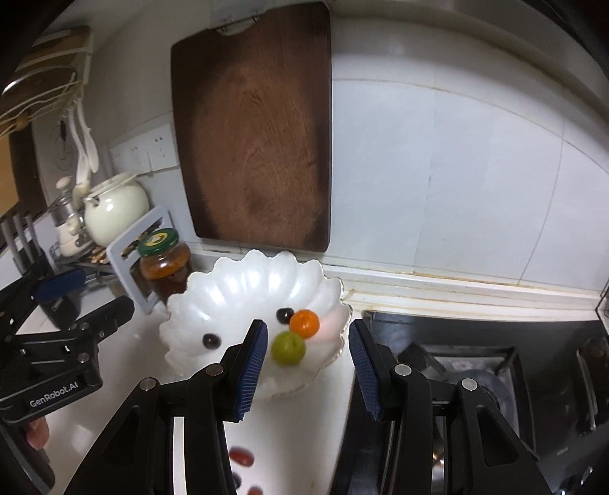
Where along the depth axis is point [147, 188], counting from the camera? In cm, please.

43.2 cm

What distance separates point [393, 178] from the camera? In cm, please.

31.1 cm

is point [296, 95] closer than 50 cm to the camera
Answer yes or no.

yes

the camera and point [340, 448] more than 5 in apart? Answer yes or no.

yes

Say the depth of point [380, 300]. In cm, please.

41.0 cm

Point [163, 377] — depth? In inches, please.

11.3 in

